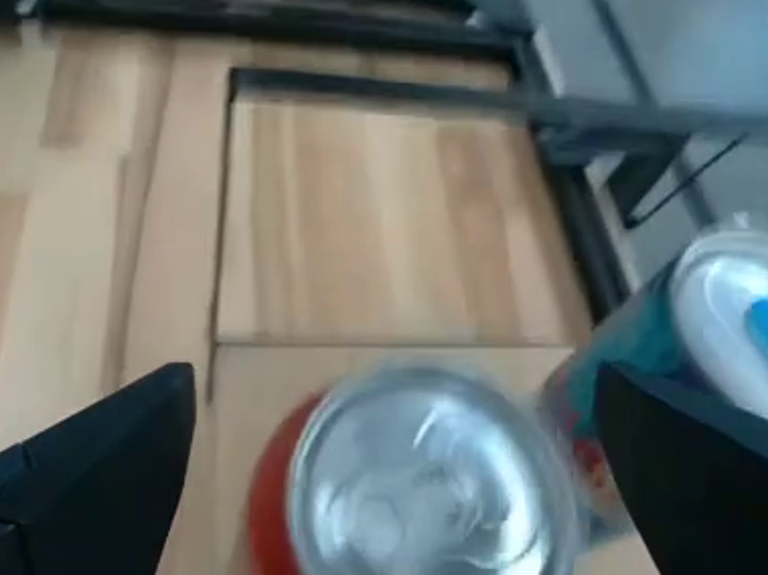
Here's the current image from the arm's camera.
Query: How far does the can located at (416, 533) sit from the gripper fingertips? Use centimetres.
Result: Approximately 2.7 cm
